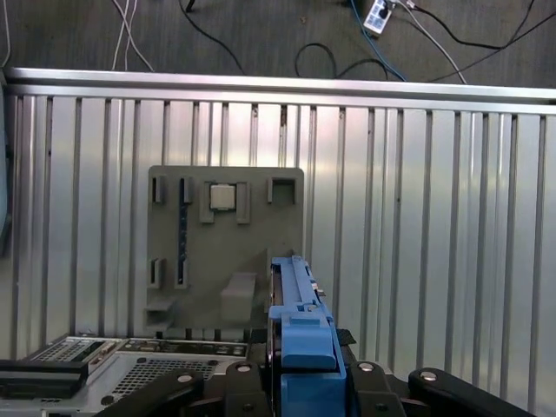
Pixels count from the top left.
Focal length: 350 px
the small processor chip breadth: 3.1 centimetres
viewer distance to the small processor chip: 45.0 centimetres
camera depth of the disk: 12.2 centimetres
